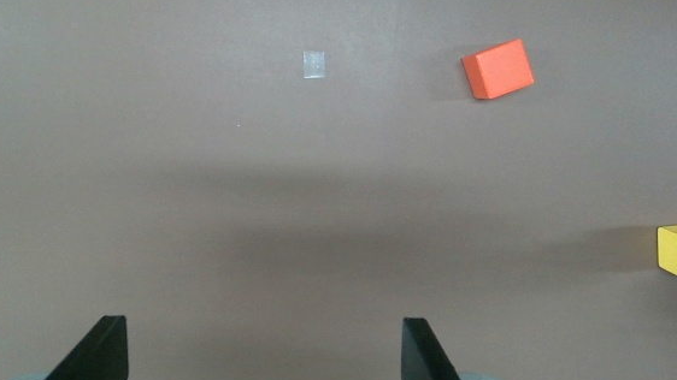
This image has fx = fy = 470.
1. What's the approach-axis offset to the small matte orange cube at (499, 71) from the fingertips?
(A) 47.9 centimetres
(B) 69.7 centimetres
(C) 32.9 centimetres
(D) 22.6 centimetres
C
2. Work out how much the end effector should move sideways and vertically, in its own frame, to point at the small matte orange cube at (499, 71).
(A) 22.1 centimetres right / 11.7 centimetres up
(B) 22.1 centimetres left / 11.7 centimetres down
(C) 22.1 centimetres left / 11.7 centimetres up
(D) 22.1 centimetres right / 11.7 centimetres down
A
